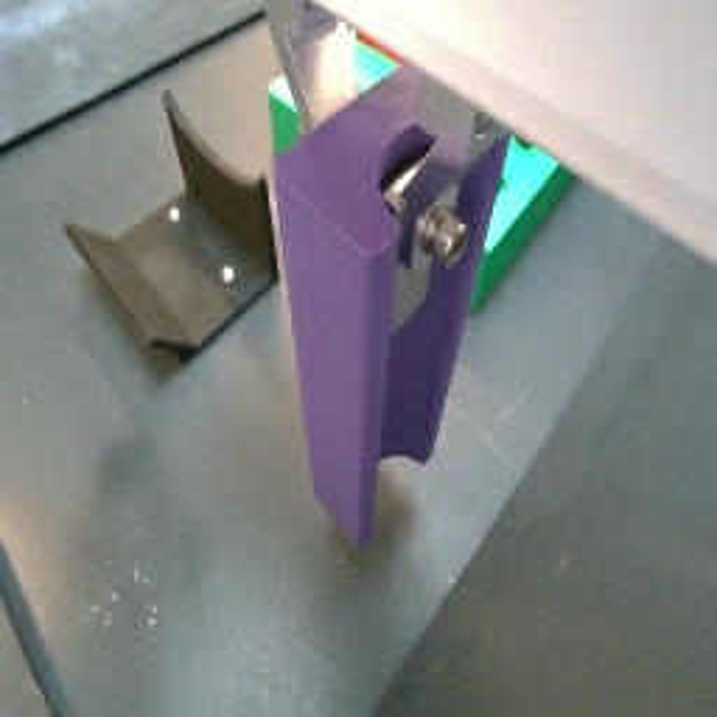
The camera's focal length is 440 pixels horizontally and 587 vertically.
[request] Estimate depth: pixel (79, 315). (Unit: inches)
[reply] Its depth is about 13.1 inches.
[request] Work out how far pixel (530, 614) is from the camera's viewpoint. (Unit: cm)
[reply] Looks like 19.6 centimetres.
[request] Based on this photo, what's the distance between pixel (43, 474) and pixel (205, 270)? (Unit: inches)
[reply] It comes to 6.0 inches.
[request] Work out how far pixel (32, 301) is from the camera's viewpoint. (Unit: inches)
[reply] It's 13.4 inches away.
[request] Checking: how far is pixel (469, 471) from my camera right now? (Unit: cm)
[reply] The camera is 27.7 centimetres from pixel (469, 471).
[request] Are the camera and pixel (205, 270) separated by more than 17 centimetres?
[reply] yes
